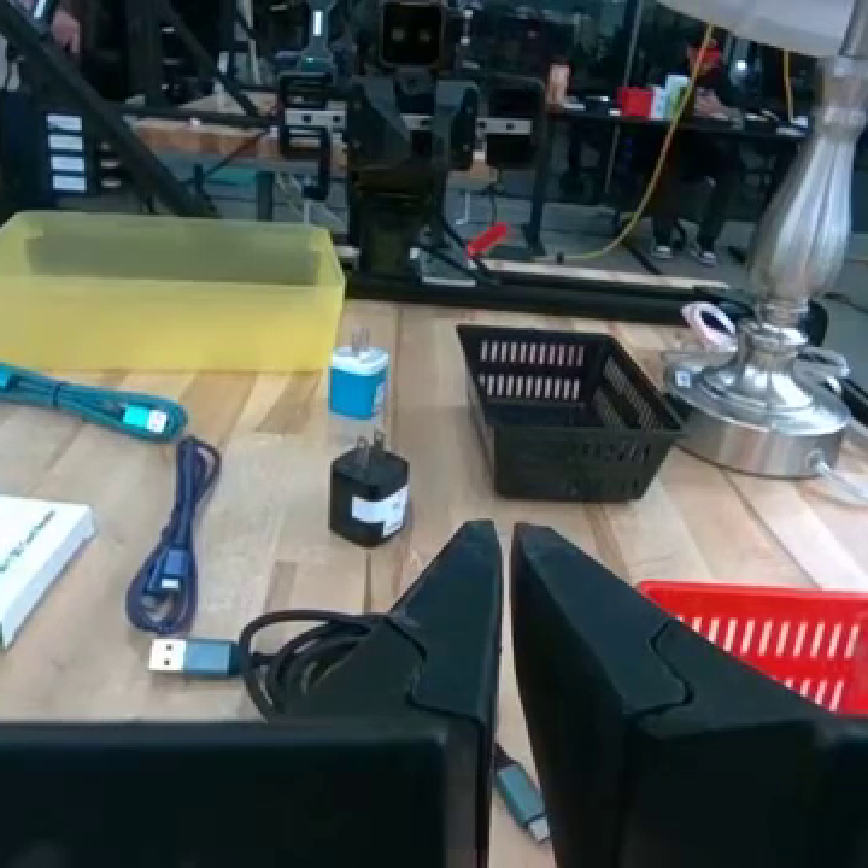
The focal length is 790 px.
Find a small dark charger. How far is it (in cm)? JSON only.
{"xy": [370, 471], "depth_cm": 38.4}
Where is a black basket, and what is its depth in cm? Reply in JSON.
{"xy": [541, 389], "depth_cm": 55.9}
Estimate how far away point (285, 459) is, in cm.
46.3
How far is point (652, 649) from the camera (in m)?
0.068
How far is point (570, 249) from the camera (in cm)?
388.1
